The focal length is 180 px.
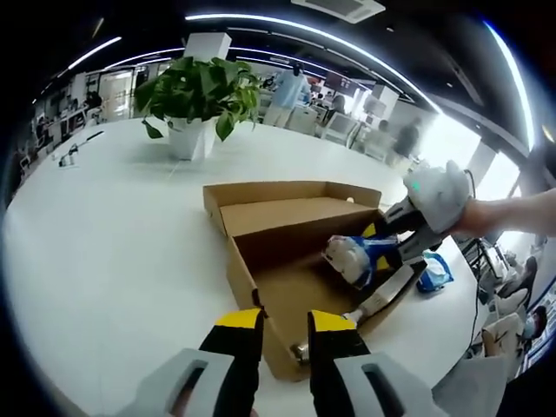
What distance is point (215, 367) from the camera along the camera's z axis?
0.049 metres

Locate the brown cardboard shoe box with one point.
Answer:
(261, 291)

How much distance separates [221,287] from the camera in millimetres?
230

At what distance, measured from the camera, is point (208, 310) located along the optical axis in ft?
0.660

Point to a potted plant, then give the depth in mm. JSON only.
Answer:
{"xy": [195, 95], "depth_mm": 282}

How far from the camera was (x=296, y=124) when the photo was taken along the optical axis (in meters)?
2.602

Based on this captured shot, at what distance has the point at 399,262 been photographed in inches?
8.81

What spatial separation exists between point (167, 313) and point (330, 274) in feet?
0.838

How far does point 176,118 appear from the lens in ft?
1.022

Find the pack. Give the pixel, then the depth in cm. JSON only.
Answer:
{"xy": [352, 256], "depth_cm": 23.9}

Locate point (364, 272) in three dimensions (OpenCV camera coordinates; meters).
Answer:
(0.109, 0.064, 0.234)

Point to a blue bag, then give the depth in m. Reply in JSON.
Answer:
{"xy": [432, 274], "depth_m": 0.318}

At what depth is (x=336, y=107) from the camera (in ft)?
7.196

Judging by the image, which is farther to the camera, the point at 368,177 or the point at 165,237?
the point at 368,177

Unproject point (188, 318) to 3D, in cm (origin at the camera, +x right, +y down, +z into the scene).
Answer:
(-12.2, 11.5, 18.4)

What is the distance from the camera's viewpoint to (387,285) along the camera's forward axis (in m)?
0.229

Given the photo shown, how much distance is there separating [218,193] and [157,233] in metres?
0.130

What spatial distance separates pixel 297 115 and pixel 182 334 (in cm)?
300.2

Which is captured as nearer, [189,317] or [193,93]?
[189,317]

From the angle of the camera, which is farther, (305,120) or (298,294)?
(305,120)

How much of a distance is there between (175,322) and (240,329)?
6.43 inches
